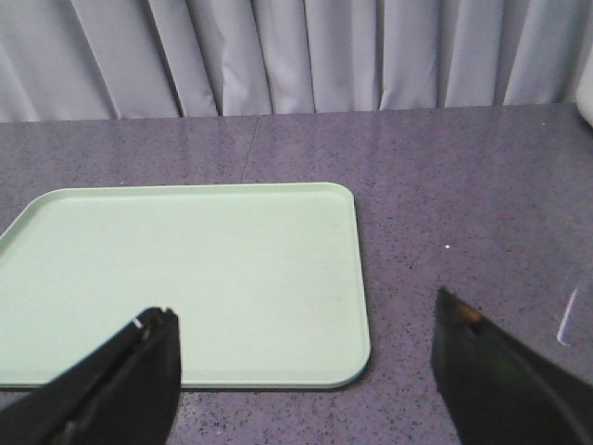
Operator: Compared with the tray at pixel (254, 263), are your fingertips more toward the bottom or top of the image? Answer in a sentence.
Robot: The fingertips are nearer the bottom of the image than the tray at pixel (254, 263).
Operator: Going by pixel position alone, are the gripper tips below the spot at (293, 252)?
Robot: Yes.
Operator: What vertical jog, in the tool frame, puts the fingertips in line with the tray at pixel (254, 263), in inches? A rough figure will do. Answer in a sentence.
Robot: The up/down move of the end effector in its own frame that lines it up with the tray at pixel (254, 263) is 5 in down.
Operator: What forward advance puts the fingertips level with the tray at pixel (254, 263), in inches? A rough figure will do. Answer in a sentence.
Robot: The axial distance from the jaws to the tray at pixel (254, 263) is 12 in.
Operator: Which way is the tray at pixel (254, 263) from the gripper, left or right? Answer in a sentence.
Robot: To line up with the tray at pixel (254, 263), the gripper must shift left.
